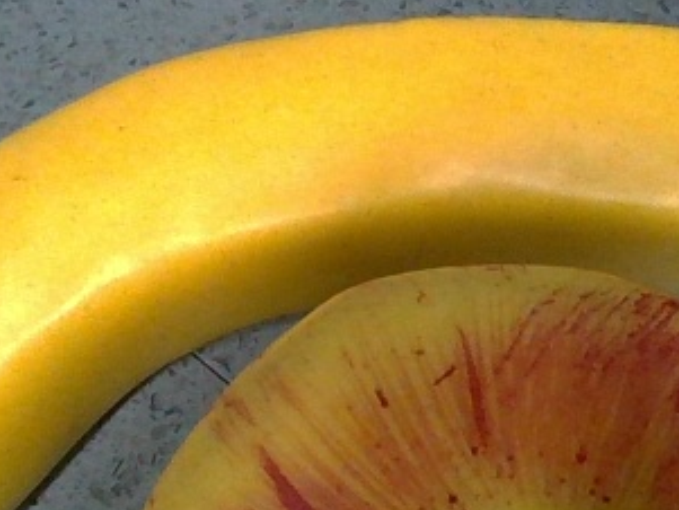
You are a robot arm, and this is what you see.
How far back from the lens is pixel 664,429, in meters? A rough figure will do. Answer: 0.06 meters
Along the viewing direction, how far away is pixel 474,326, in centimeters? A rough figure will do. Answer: 7 centimeters
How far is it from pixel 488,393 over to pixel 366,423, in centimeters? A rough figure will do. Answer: 1 centimeter
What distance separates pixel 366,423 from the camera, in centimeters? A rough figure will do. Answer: 6 centimeters
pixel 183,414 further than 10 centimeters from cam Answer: Yep
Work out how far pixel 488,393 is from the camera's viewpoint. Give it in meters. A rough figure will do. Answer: 0.06 meters
